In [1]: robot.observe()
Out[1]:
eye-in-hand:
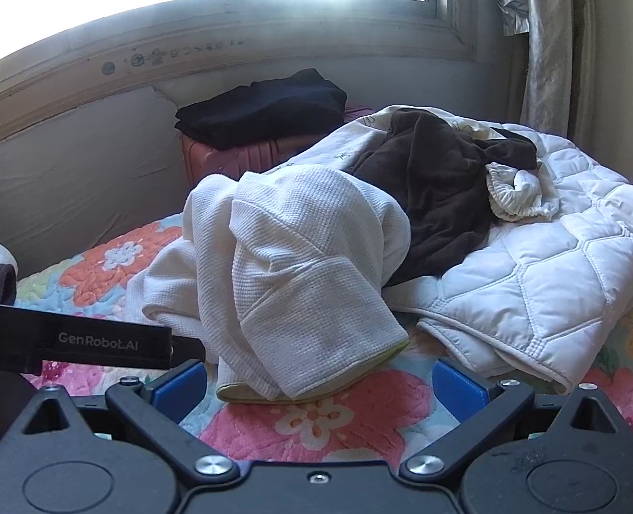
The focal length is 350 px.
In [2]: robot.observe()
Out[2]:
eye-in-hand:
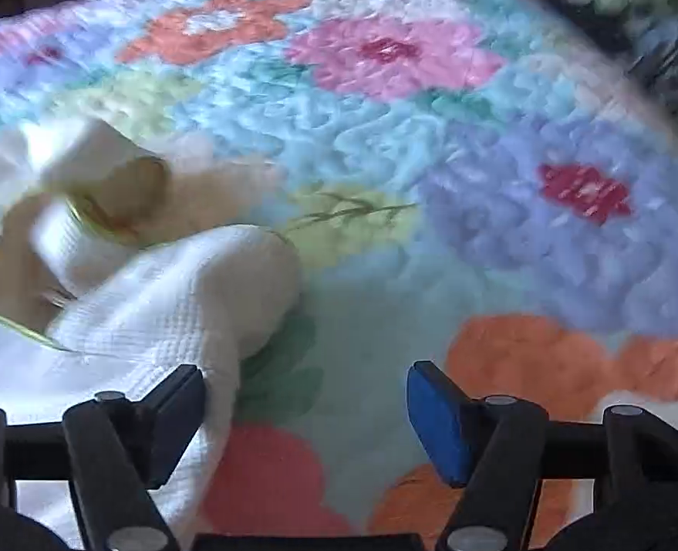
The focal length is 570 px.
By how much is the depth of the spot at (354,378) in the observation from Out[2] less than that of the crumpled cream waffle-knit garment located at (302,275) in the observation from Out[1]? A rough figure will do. 5 cm
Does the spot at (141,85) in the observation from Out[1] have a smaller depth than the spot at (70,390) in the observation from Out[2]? no
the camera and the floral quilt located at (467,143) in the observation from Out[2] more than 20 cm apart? yes
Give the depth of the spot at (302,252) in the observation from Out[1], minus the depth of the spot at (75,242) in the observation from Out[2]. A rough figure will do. 4 cm
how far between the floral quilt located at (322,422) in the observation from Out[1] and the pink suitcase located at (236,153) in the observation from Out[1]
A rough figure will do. 47 cm
